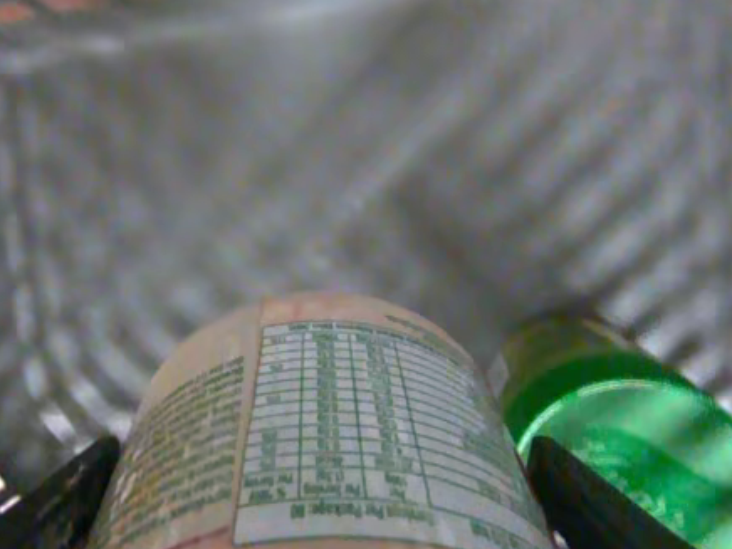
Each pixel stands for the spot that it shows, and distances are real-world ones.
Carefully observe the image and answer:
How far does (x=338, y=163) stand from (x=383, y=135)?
0.023 meters

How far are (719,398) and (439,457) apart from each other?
0.207m

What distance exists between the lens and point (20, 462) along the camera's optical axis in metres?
0.266

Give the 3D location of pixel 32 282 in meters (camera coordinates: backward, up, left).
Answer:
(-0.262, -0.004, 0.167)

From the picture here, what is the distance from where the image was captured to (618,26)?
0.213 m

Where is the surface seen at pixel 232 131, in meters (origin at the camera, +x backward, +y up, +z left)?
(-0.239, 0.064, 0.060)

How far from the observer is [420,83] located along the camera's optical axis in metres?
0.225

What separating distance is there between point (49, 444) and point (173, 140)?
170 mm

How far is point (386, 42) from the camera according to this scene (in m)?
0.225

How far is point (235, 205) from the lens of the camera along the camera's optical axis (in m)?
0.243

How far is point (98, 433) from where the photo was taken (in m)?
0.267

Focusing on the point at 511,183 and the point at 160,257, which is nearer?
the point at 511,183

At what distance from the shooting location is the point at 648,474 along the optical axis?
0.149 metres

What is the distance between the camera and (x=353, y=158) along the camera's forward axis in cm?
23.3

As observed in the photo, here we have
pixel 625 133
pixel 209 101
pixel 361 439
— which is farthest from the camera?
pixel 209 101

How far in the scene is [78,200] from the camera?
25.3cm

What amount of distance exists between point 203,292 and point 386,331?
7.12 inches

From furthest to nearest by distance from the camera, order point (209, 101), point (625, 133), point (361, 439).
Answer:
point (209, 101) → point (625, 133) → point (361, 439)

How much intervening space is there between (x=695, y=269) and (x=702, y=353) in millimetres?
34

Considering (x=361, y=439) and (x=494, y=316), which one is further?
(x=494, y=316)

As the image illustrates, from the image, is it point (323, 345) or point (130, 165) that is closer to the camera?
point (323, 345)

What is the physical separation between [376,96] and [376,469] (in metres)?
0.193

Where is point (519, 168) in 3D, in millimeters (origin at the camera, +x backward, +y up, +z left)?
(-224, 43, -62)
